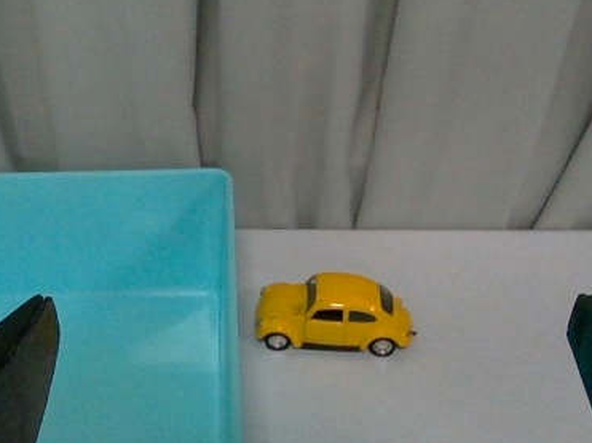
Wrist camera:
how far away is the yellow beetle toy @ <334, 317> from the camera in this shot
I need it in inches. -> approximately 16.6in
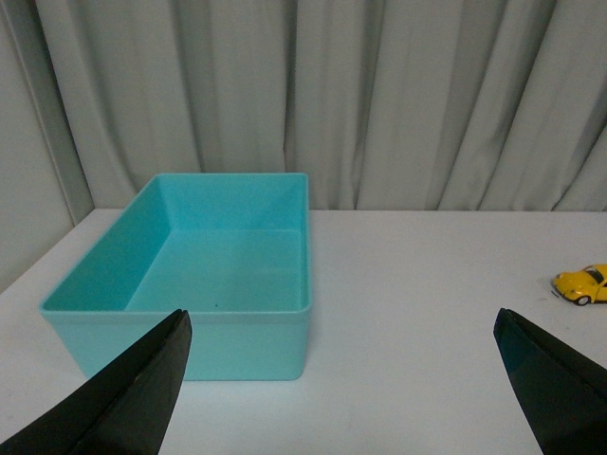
how far away is the point at <402, 118> from the camera in this shot
I need it in inches. -> approximately 23.0in
